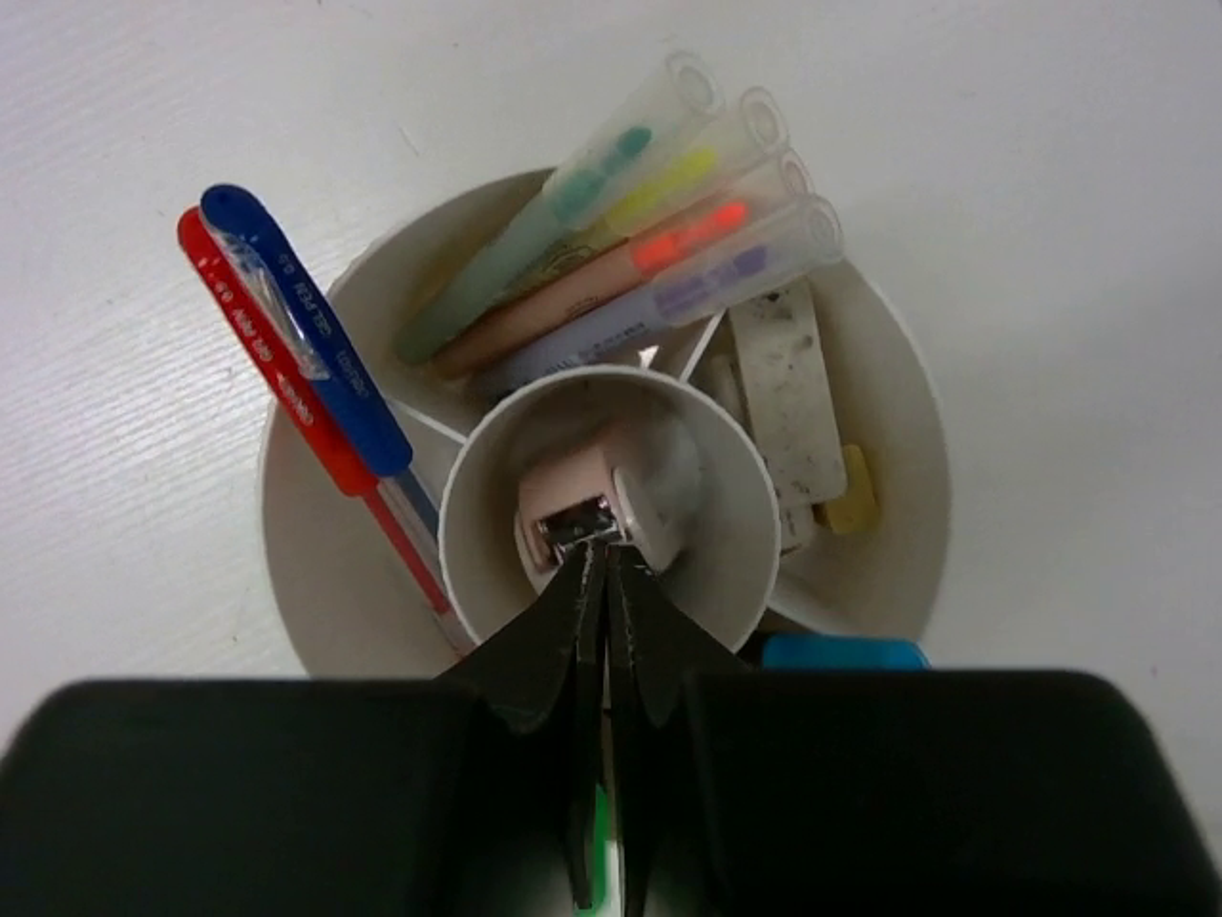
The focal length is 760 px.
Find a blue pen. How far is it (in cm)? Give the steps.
Pixel: (273, 272)
Edges: (304, 374), (350, 344)
Size in the image = sqrt((350 - 304)^2 + (374 - 344)^2) = 55 px
Actual size: about 1.0 cm
Distance = focal length * actual size / size in the image = 760 * 1.0 / 55 = 13.8 cm
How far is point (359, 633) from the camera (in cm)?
17.2
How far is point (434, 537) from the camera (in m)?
0.18
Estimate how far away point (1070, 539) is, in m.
0.26
